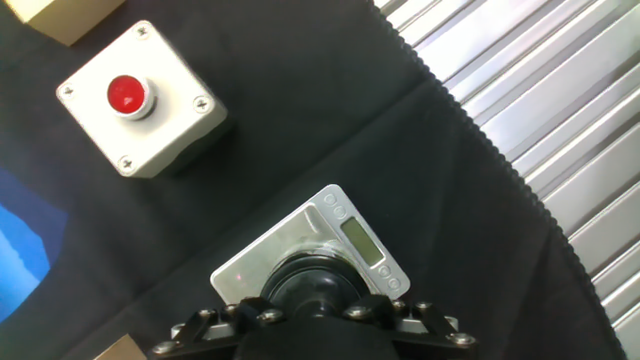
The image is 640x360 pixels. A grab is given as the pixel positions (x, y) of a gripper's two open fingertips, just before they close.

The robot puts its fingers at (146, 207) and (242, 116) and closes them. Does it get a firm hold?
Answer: No

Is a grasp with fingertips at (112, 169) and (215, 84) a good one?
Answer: Yes

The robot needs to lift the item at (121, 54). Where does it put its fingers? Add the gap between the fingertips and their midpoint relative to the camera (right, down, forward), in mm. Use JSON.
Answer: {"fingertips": [[92, 145], [198, 62]], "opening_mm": 90, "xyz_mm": [-120, -49, 306]}

